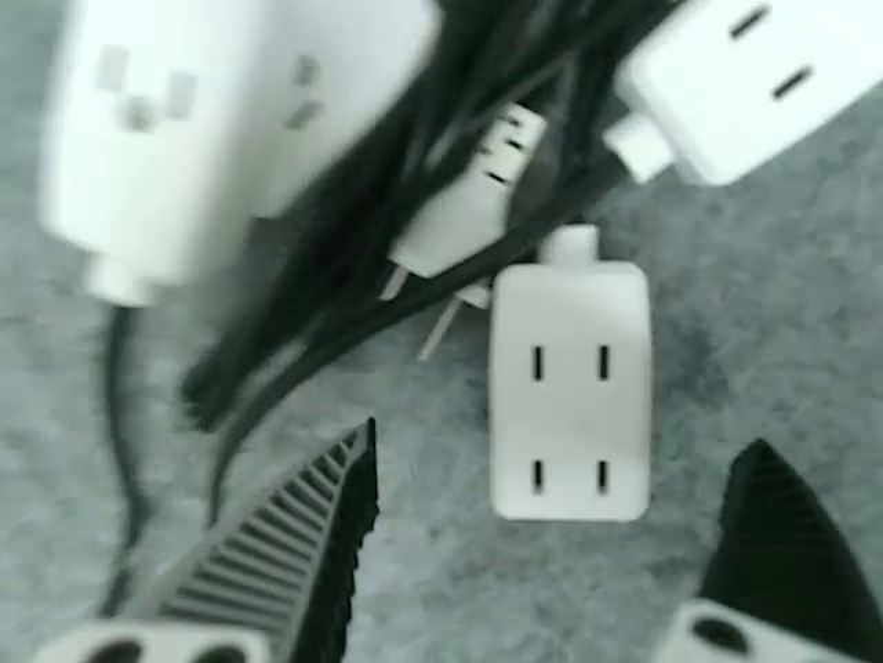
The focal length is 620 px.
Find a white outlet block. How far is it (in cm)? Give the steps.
Pixel: (570, 395)
Endpoints: (570, 227), (570, 520)
Apparent size = 520 - 227 = 293 px
Real size ~ 5.9 cm
Depth = focal length * real size / apparent size = 620 * 5.9 / 293 = 12.5 cm
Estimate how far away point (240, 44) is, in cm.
10.9
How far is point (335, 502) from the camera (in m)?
0.101
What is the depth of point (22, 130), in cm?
14.6
